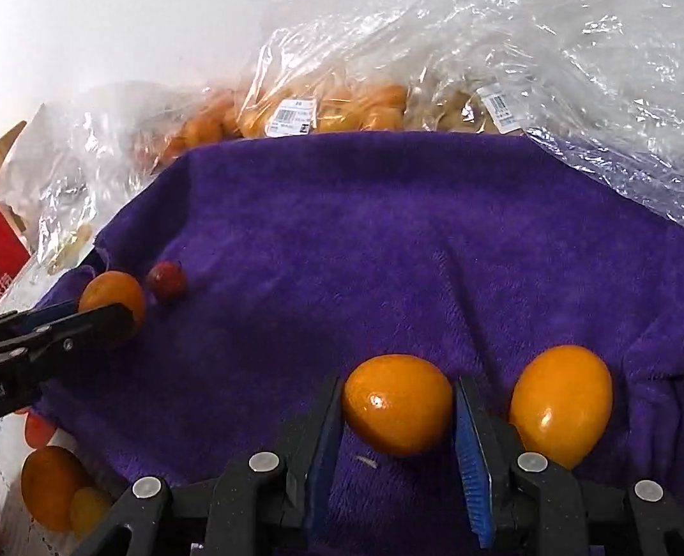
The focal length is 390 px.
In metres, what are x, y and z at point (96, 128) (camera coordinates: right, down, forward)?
(-0.223, -0.131, 0.283)

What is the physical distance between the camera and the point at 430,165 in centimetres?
20.9

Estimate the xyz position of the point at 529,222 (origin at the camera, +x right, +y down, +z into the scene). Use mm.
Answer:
(93, -29, 180)

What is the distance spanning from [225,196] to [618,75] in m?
0.27

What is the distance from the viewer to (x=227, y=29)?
0.39 m

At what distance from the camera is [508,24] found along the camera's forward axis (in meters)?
0.20

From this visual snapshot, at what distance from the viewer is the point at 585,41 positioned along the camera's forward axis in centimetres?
16.8

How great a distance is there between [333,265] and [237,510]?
0.473 ft

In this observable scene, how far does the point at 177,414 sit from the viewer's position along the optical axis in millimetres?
158

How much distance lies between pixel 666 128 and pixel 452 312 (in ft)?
0.50

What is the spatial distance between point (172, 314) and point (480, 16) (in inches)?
10.91

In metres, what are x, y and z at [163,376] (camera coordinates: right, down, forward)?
(-0.089, 0.047, 0.176)

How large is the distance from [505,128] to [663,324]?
14.5 centimetres

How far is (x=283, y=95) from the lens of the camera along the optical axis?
1.075 feet

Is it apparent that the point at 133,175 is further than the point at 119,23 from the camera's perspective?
No

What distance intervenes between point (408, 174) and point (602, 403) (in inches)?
6.44

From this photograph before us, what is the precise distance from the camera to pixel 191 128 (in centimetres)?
36.1

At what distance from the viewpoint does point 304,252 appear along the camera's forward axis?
0.21 m

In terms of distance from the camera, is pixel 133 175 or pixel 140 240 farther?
pixel 133 175

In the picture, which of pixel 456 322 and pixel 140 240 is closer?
pixel 456 322

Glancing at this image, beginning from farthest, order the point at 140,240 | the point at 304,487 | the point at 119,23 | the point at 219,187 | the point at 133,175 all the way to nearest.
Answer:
1. the point at 119,23
2. the point at 133,175
3. the point at 219,187
4. the point at 140,240
5. the point at 304,487

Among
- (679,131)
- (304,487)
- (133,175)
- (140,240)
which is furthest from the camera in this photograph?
(133,175)

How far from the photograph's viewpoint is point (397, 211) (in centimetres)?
21.3
